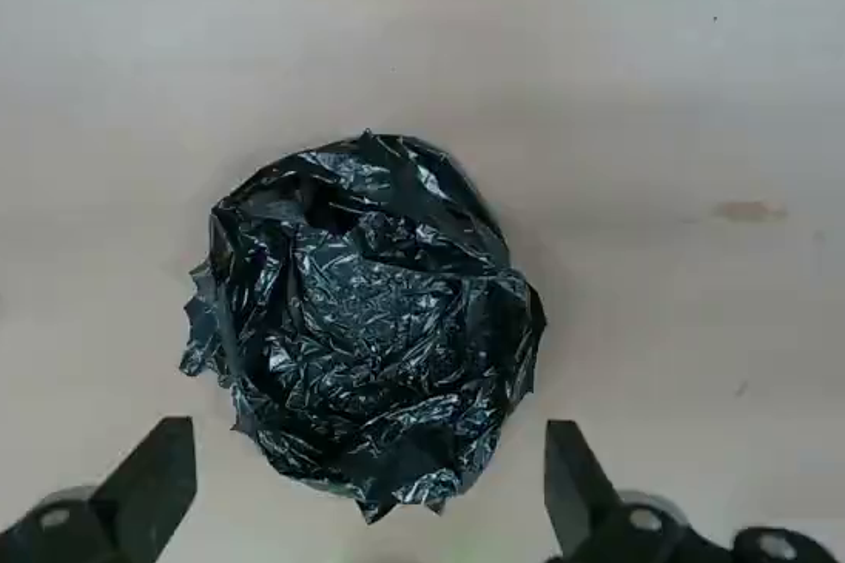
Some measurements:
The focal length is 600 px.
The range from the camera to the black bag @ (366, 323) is 61.3 cm.
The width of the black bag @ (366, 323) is 35.6 cm.
